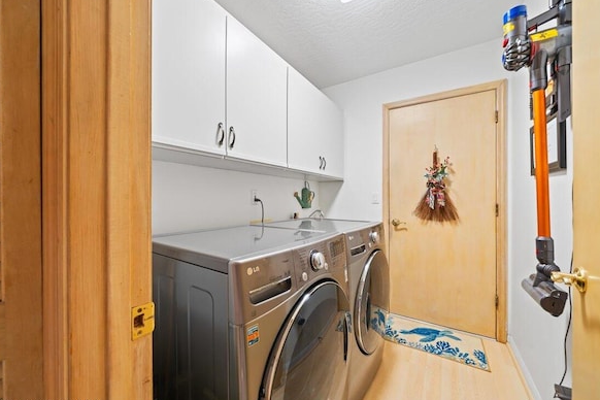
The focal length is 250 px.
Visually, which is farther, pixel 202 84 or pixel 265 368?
pixel 202 84

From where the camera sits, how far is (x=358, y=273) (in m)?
1.39

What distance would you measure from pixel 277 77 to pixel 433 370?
2.23 metres

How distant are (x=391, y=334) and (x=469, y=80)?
7.42 ft

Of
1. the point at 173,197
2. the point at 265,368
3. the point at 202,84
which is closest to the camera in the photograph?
the point at 265,368

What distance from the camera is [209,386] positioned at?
75cm

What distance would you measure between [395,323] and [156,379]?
6.81 ft

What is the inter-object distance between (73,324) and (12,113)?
1.15 feet

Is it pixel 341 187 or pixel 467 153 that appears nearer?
pixel 467 153

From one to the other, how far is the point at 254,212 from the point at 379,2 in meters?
1.66

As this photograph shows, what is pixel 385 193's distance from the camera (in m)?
2.54

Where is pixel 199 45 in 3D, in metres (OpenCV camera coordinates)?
(-0.46, -0.71, 1.17)

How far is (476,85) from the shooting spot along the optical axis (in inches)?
85.6

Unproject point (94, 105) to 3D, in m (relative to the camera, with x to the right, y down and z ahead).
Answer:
(-0.36, -0.16, 0.43)

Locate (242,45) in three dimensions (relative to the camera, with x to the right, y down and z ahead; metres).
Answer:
(-0.32, -0.84, 1.40)

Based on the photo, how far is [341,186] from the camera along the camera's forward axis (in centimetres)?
280

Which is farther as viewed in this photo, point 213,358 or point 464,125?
point 464,125

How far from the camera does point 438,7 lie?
68.1 inches

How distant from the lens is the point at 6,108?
0.38 meters

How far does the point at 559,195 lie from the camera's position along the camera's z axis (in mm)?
1176

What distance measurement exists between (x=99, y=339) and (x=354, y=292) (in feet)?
3.72

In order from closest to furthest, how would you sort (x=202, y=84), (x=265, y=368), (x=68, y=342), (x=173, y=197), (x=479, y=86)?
1. (x=68, y=342)
2. (x=265, y=368)
3. (x=202, y=84)
4. (x=173, y=197)
5. (x=479, y=86)

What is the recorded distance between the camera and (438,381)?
1.60 m
